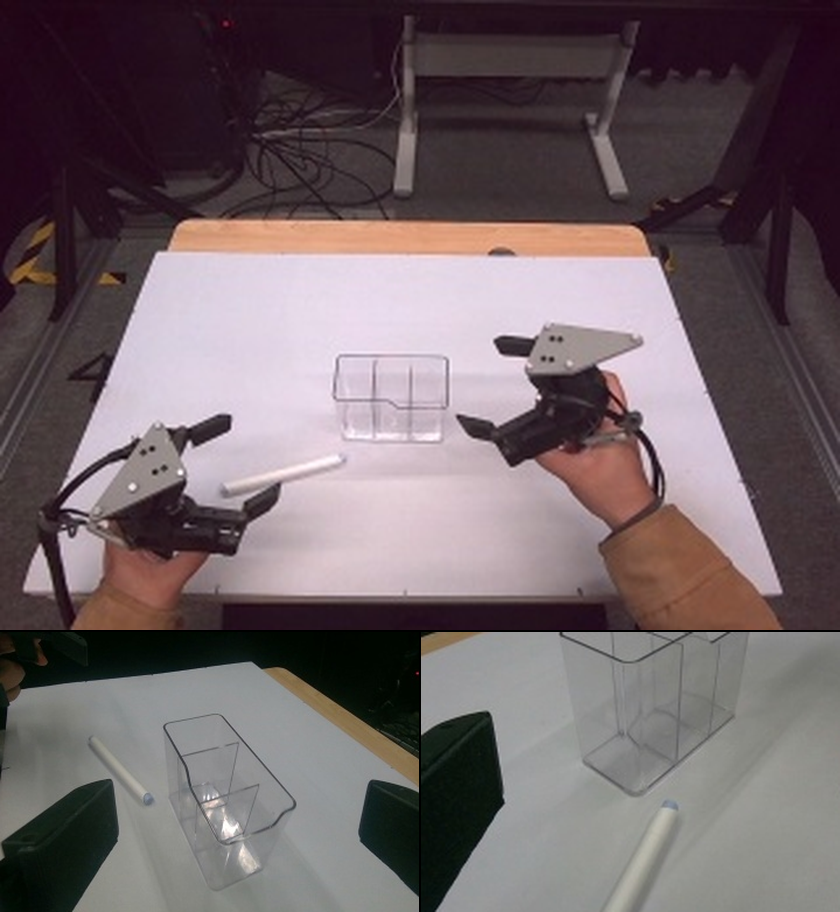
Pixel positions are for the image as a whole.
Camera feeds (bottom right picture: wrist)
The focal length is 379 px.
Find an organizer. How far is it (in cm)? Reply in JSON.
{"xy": [656, 683], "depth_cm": 21.4}
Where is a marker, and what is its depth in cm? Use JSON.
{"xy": [630, 879], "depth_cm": 20.1}
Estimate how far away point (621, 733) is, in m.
0.23
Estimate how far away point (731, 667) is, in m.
0.28
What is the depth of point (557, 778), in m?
0.28
